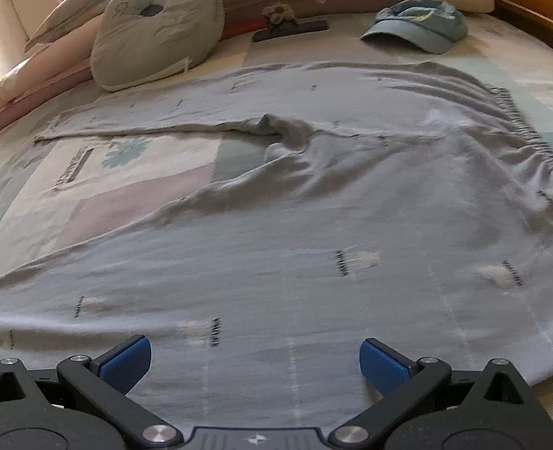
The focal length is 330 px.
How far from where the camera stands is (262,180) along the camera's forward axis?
0.247 meters

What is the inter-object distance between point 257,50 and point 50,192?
0.420m

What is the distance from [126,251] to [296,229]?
0.439 ft

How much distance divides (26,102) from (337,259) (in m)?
1.162

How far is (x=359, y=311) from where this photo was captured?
170 mm

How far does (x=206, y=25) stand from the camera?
1.802ft

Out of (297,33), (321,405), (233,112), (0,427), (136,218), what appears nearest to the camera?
(0,427)

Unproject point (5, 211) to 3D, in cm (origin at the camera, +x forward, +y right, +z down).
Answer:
(36.6, -40.5, -3.5)

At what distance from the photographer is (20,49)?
158.7 centimetres

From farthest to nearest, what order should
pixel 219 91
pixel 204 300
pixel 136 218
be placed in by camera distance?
1. pixel 219 91
2. pixel 136 218
3. pixel 204 300

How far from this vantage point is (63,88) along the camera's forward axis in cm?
79.8

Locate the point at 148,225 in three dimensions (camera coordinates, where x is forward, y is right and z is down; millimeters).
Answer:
(252, -104, -1)

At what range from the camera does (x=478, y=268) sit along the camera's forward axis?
0.561ft

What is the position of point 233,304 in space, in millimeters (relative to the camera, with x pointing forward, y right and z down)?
(189, -26, 47)

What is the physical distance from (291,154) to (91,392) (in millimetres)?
228

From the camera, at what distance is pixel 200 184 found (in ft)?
0.926

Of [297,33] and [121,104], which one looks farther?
[297,33]

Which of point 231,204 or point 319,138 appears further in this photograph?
point 319,138

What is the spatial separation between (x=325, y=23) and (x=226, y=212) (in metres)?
0.555

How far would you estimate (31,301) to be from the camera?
0.226 meters

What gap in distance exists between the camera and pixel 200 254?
8.66 inches

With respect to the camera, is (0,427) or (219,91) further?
(219,91)

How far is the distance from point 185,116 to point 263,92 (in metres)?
0.104
